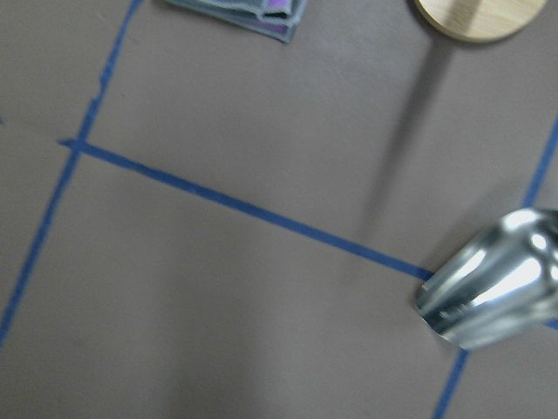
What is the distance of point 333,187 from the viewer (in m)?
0.367

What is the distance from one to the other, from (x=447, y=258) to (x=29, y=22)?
1.430 feet

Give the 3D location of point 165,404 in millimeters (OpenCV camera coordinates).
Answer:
(-105, 179, 368)

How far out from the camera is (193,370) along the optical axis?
0.368 meters

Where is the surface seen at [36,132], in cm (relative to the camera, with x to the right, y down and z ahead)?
(-22.1, -6.9, 36.4)

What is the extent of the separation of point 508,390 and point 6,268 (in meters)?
0.475

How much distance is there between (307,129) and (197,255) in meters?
0.152

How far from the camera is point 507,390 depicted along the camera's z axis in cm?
37.2

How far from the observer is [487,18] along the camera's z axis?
1.177ft

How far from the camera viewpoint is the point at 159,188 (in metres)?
0.366

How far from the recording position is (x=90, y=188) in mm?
366

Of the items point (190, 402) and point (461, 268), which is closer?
point (461, 268)

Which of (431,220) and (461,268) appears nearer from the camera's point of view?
(461,268)

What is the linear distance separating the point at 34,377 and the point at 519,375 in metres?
0.447

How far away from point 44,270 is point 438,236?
359mm

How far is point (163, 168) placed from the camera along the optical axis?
0.366 metres

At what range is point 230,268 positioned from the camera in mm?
368

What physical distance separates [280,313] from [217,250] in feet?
0.266

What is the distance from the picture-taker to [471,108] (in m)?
0.366

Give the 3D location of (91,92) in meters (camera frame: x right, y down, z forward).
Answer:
(-0.171, -0.105, 0.364)
